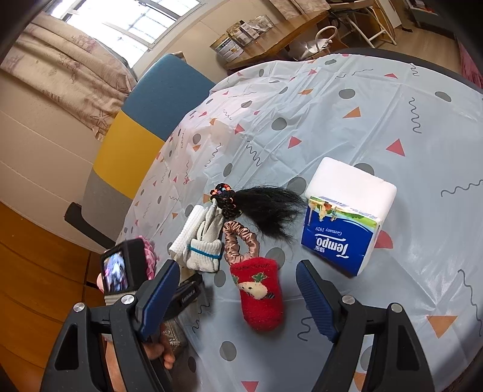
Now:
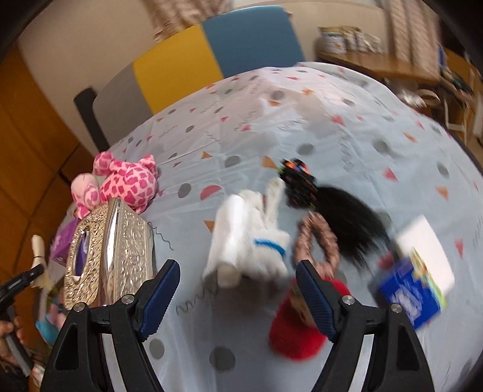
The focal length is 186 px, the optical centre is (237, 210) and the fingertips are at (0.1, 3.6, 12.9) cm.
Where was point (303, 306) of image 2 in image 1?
[248, 287]
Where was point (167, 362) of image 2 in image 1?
[200, 371]
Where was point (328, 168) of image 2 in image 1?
[246, 173]
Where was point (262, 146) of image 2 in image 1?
[200, 187]
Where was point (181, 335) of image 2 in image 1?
[200, 345]
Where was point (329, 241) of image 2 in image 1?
[245, 236]
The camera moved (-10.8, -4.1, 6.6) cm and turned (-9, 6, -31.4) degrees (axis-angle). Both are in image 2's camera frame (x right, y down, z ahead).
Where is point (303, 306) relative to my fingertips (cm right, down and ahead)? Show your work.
In image 1: (248, 287)
Lens distortion: too large to triangulate
Depth by eye ~ 14.0 cm
Right of the camera ~ 5.8 cm
Down from the camera ~ 8.5 cm
Offset = (right, down, depth) - fingertips = (5.8, 8.5, 14.0) - (0.1, 3.6, 12.9) = (5.7, 4.9, 1.1) cm
Would closing now pinch that exact spot? no
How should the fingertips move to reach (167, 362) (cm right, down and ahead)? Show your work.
In image 1: (200, 371)
Lens distortion: too large to triangulate
Depth by eye ~ 15.9 cm
Right of the camera ~ -8.6 cm
Down from the camera ~ 18.8 cm
Offset = (right, down, depth) - fingertips = (-8.6, 18.8, 15.9) - (0.1, 3.6, 12.9) = (-8.7, 15.2, 3.0) cm
Would closing now pinch that exact spot? no
